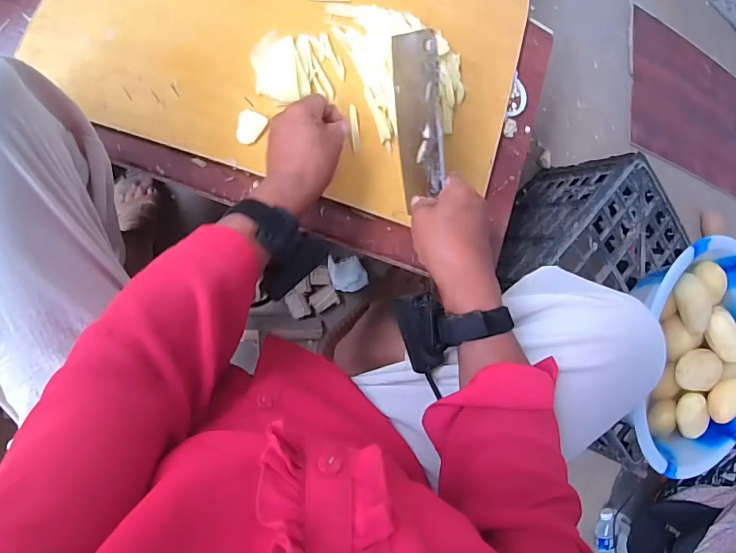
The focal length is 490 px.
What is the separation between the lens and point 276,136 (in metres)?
0.446

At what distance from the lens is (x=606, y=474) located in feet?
3.391

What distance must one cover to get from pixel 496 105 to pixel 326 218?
264 mm

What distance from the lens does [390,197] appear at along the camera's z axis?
1.802ft

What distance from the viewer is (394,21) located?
1.727 feet

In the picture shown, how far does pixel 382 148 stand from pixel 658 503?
0.894 m

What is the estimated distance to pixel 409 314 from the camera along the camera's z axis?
436mm

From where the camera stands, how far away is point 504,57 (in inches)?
23.06

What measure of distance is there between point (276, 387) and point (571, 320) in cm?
27.7

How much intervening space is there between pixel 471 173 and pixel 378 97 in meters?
0.146

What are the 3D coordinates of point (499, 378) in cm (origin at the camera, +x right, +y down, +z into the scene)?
(10.6, 8.3, 38.2)

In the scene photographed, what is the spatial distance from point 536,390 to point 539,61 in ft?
1.565

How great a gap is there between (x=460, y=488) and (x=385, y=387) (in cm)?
12.5

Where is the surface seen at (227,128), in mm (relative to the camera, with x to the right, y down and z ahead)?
(-153, -159, 499)

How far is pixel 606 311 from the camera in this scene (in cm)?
43.3

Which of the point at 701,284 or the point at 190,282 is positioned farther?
the point at 701,284

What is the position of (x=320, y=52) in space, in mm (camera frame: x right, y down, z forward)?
(-56, -256, 519)

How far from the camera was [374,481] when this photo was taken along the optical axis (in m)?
0.257

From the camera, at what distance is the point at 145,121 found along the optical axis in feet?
1.549
